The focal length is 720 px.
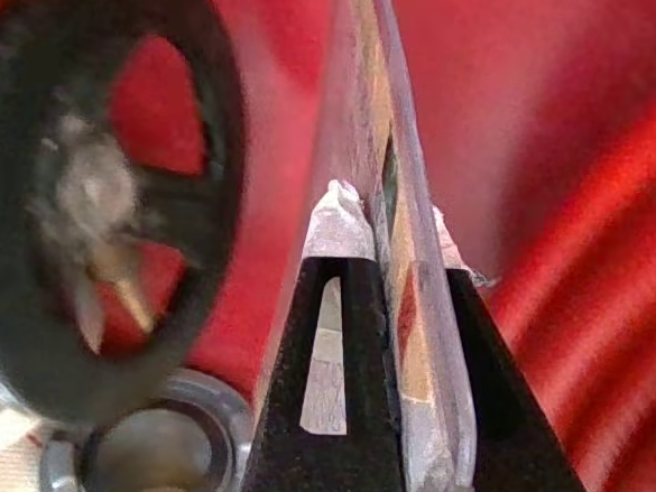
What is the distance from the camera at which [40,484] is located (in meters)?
0.318

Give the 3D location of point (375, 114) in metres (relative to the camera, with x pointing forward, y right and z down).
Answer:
(0.132, 0.008, -0.024)

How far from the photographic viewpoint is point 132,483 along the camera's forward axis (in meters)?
0.335

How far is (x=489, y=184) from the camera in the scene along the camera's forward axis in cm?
24.4

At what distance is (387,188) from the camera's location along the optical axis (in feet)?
0.390

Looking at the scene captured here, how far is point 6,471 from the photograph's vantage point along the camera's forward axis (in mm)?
310

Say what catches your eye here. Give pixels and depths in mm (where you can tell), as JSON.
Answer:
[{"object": "handwheel", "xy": [86, 192]}, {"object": "inspection card", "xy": [371, 93], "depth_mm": 135}]

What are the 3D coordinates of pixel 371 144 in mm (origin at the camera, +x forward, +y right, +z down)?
(132, 8, -19)

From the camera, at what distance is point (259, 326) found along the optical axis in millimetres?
347

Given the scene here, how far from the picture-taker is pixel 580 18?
0.206 metres

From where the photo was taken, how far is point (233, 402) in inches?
14.02
